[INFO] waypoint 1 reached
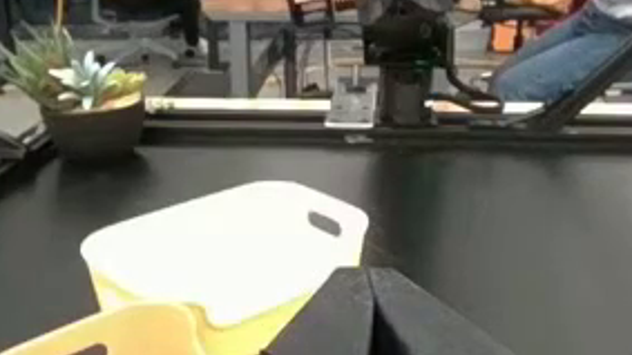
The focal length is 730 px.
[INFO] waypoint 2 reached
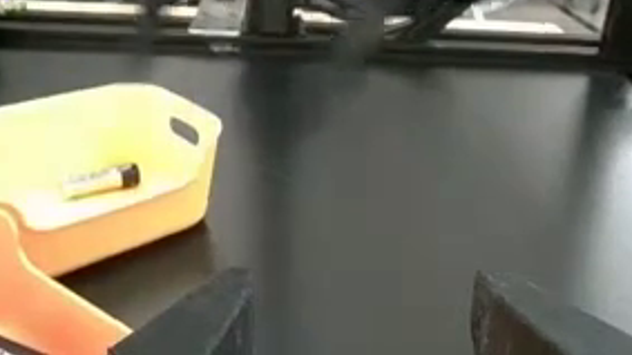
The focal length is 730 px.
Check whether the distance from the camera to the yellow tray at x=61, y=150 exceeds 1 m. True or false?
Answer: false
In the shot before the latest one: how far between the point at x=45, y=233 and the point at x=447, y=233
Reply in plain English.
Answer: The segment joining the point at x=45, y=233 and the point at x=447, y=233 has a length of 0.304 m.
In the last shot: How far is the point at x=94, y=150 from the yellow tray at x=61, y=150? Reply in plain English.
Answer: A straight line from the point at x=94, y=150 to the yellow tray at x=61, y=150 would be 0.024 m long.
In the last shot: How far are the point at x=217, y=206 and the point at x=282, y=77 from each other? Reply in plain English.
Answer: Going straight from the point at x=217, y=206 to the point at x=282, y=77 covers 0.236 m.
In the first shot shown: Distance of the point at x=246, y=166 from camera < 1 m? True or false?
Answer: true
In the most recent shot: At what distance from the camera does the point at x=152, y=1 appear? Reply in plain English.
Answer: The distance from the camera to the point at x=152, y=1 is 0.297 m.
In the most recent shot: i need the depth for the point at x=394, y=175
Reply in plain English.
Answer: The camera sees the point at x=394, y=175 at a depth of 0.487 m.
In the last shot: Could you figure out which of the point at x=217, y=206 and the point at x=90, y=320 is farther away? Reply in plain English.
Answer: For the point at x=217, y=206 versus the point at x=90, y=320, the deeper object is the point at x=217, y=206.
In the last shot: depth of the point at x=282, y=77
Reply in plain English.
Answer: Along the camera's viewing axis, the point at x=282, y=77 is 0.645 m out.
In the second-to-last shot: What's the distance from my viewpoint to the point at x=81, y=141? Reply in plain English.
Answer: The point at x=81, y=141 lies at roughly 0.671 m from the camera.
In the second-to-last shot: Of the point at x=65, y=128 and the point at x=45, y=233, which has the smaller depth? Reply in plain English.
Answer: Weighing the point at x=65, y=128 against the point at x=45, y=233 for camera distance, the nearer is the point at x=45, y=233.
